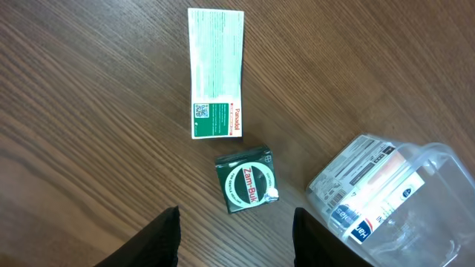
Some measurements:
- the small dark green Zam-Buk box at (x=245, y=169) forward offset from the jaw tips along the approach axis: 144 millimeters
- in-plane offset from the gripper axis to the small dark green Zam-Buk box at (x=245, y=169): 8 millimeters to the right, 75 millimeters down
